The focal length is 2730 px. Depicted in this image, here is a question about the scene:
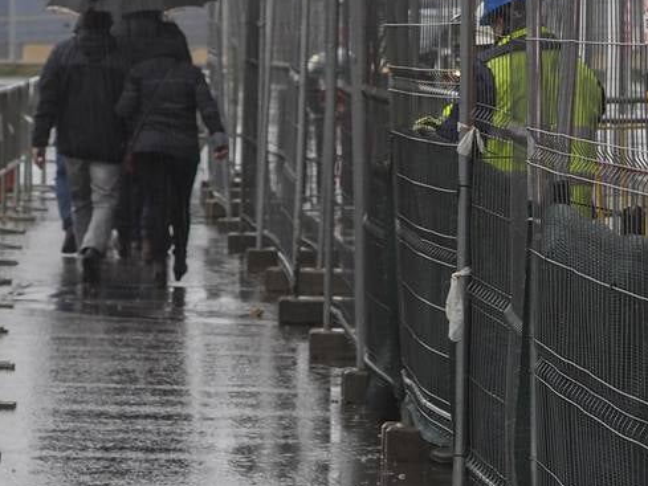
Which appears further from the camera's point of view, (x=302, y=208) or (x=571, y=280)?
(x=302, y=208)

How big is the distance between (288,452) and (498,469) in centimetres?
246

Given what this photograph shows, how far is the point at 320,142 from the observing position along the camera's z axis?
1559cm

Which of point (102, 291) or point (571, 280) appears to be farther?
point (102, 291)

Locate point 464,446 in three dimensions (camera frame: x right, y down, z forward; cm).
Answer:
(49, 70, 942)

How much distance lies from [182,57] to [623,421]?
459 inches

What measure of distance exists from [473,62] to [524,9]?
0.31 metres

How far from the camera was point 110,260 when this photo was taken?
19919 millimetres

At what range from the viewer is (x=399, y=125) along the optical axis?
37.7ft

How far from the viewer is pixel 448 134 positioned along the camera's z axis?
1041 centimetres

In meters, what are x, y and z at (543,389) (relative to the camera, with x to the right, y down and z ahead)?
(0.65, 0.43, 8.03)

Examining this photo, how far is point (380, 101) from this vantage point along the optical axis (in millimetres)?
12252

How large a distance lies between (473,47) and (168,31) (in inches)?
360

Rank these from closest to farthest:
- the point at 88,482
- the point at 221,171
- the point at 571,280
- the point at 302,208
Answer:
the point at 571,280 < the point at 88,482 < the point at 302,208 < the point at 221,171

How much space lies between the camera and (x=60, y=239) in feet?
72.8

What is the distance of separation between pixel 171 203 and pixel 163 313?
1.67 meters

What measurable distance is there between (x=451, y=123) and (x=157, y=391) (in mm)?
3405

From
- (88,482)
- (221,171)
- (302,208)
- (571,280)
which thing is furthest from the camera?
(221,171)

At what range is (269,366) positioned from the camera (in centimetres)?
1430

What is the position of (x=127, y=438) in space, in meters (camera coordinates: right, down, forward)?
(-0.84, 0.84, 11.81)

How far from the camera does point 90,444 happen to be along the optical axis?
11636mm

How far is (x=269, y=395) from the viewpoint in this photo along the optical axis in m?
13.2

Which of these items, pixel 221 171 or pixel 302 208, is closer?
pixel 302 208
